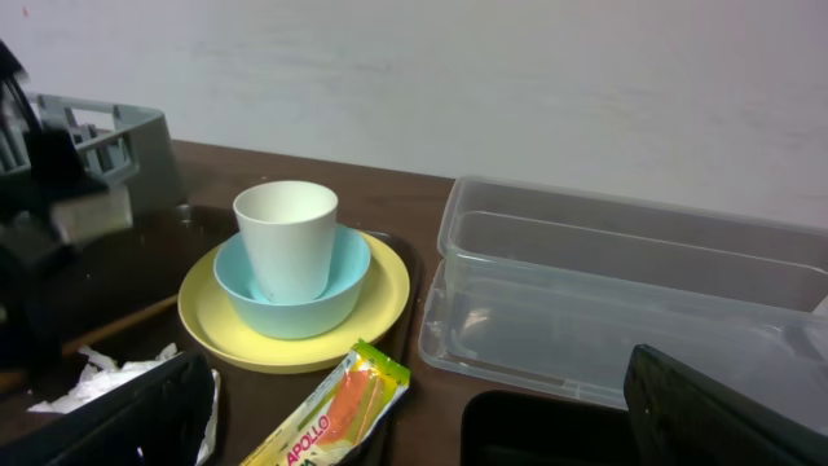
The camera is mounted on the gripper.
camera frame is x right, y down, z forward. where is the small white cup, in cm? (-10.1, -1.8, 34.5)
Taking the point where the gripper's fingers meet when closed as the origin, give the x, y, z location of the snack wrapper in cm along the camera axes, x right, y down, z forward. (-4.6, 7.8, 15.3)
